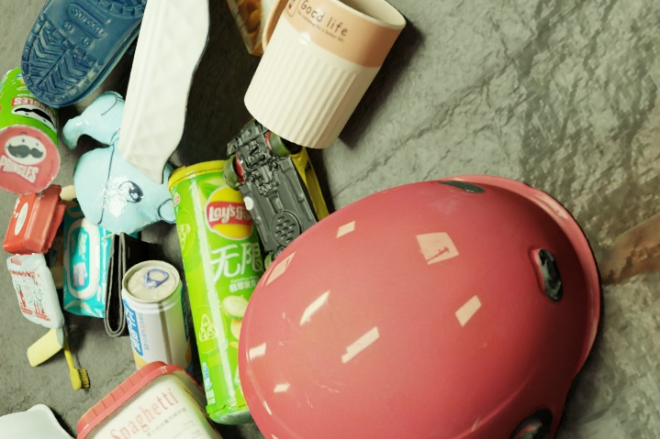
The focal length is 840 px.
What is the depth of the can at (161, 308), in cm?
75.8
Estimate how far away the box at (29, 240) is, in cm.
93.3
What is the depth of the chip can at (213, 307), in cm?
71.4
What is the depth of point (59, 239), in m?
0.962
